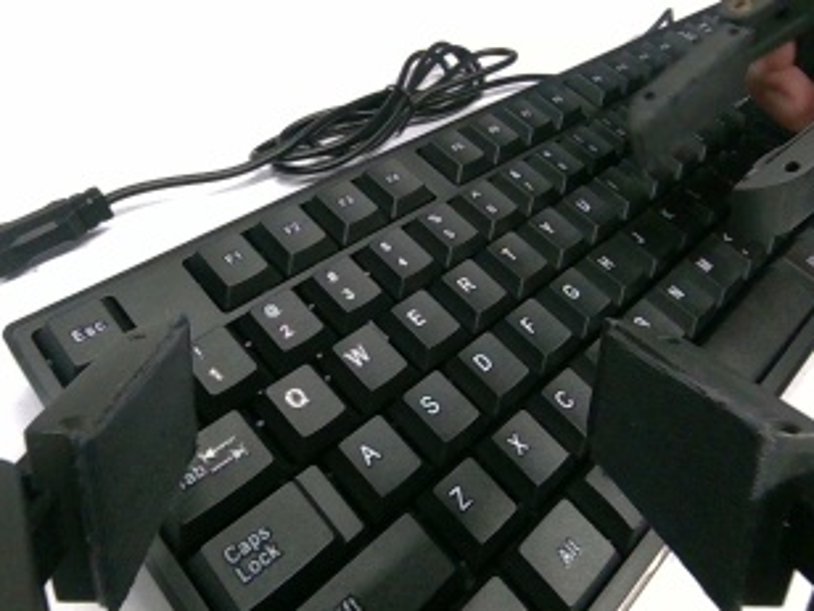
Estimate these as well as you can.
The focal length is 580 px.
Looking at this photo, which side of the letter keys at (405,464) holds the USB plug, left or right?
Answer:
Left
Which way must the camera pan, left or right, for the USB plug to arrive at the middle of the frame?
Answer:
Left
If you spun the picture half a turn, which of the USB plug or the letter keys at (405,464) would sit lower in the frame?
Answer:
The USB plug
